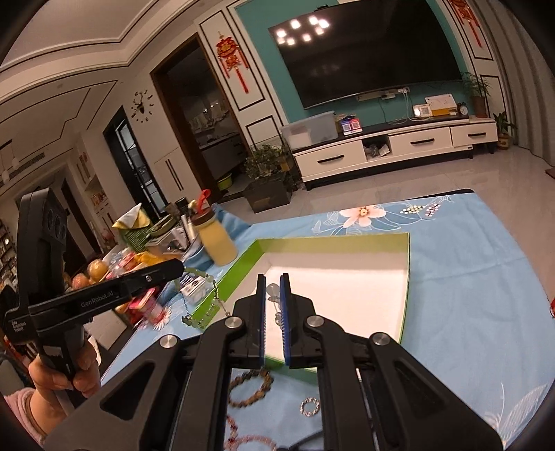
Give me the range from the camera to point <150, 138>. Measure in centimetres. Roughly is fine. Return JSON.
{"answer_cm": 252}
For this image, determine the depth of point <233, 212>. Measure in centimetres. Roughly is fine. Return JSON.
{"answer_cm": 232}
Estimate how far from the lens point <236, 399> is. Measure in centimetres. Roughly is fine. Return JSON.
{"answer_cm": 21}
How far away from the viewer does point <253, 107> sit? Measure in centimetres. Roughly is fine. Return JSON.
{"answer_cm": 194}
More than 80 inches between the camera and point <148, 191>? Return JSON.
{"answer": true}
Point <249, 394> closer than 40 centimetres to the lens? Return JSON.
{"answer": true}
